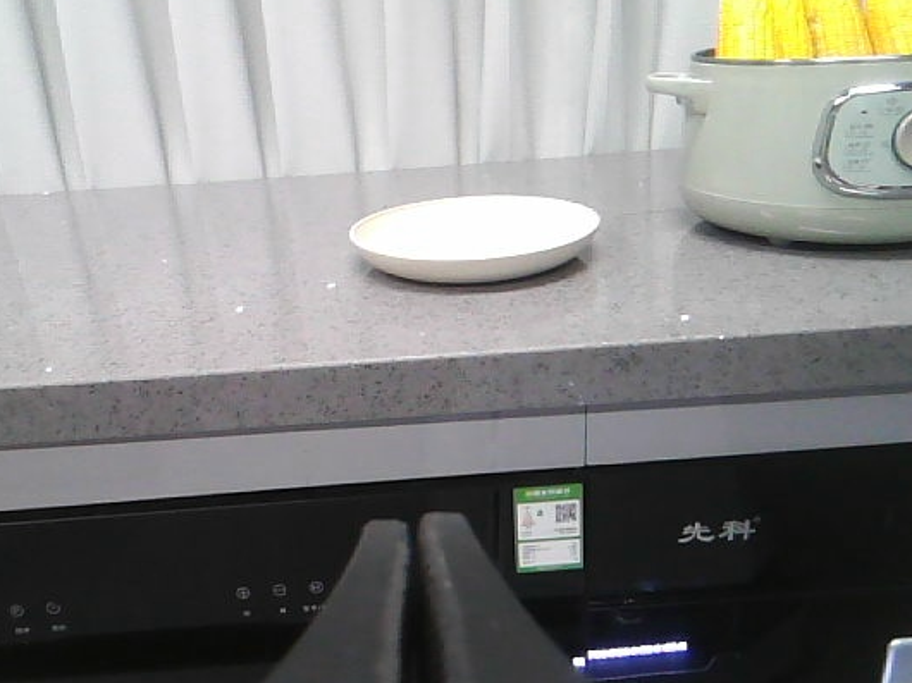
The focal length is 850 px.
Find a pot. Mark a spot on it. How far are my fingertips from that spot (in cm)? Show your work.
Where the fingertips would meet: pixel (409, 575), depth ≈ 12.0 cm
Pot: pixel (806, 148), depth ≈ 58.3 cm
Forward = object depth − fingertip depth = 58.3 − 12.0 = 46.3 cm
Right of the fingertips ≈ 27.2 cm
Down from the fingertips ≈ -17.7 cm
Distance = √(forward² + right² + down²) = √(46.3² + 27.2² + (-17.7)²) = 56.5 cm
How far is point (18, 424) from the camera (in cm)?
51.2
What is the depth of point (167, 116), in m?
1.081
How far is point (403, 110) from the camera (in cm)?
106.1
